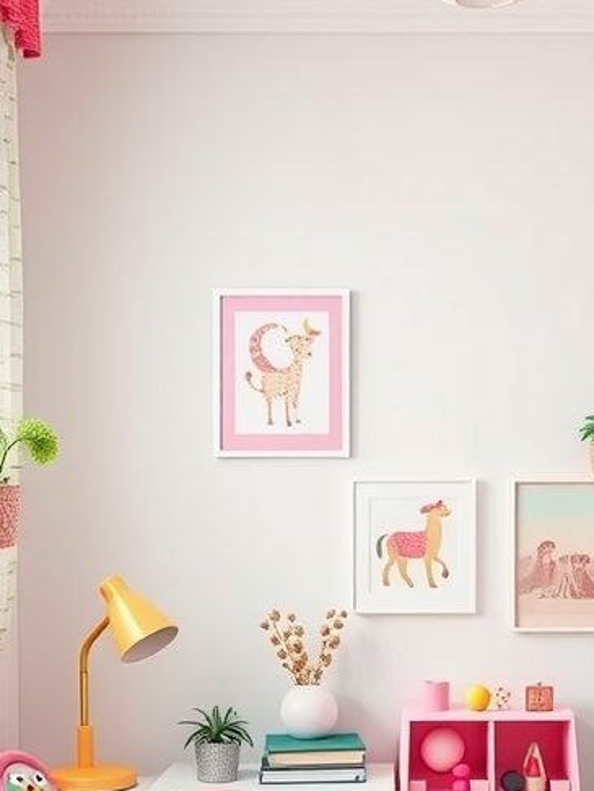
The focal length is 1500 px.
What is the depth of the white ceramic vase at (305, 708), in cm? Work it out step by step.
Edges: (280, 711), (338, 711)
True size ≈ 15.3 cm
Size in pixels = 338 − 280 = 58 px
Distance = focal length × true size / size in pixels = 1500 × 15.3 / 58 = 395.7 cm
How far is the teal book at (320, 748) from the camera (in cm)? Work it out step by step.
Edges: (263, 751), (365, 749)
True size ≈ 26.1 cm
Size in pixels = √((365 − 263)² + (751 − 749)²) = 102 px
Distance = focal length × true size / size in pixels = 1500 × 26.1 / 102 = 383.8 cm
